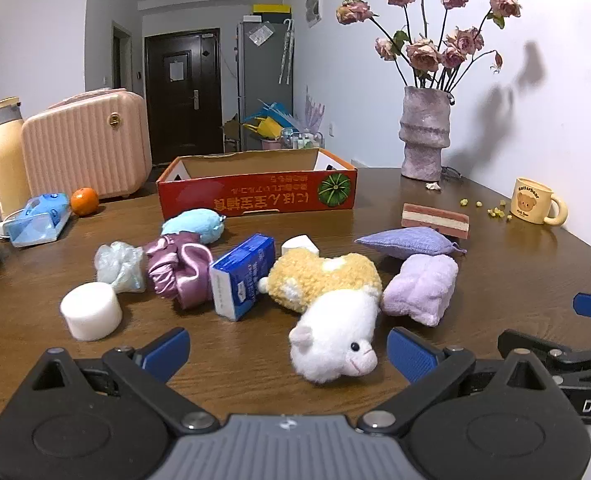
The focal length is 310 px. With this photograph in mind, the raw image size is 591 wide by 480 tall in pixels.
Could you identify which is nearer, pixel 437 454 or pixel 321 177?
pixel 437 454

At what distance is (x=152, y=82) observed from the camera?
4.00m

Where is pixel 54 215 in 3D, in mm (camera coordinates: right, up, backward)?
(-421, 49, -424)

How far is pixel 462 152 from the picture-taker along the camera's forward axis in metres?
0.85

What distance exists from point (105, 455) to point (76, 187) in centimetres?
70.7

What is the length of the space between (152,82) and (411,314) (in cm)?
507.2

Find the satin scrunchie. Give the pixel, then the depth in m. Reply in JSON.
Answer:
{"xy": [179, 267], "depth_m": 0.285}

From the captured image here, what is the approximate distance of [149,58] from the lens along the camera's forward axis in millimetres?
3811

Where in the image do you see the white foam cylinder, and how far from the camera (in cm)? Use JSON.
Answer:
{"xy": [91, 310], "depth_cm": 23.1}

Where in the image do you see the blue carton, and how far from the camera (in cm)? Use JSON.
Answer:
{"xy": [241, 275], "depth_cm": 26.5}

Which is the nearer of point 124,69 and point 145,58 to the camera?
point 124,69

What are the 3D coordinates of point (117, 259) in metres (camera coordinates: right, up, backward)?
(-0.184, -0.019, -0.284)

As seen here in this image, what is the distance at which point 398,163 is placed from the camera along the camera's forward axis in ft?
4.16

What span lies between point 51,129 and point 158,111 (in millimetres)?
4442

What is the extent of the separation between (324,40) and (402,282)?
7.228 ft

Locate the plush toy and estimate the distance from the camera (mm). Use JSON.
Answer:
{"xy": [332, 308], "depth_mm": 220}

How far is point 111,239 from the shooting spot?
42.9 centimetres

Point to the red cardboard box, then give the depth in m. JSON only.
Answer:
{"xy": [256, 184], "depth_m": 0.481}

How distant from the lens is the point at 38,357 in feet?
0.67

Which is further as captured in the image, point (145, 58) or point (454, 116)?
point (145, 58)

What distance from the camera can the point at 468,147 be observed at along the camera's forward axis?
32.00 inches

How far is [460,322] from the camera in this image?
26.7cm

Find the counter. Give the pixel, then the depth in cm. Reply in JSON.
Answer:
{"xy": [499, 242], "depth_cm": 43.3}
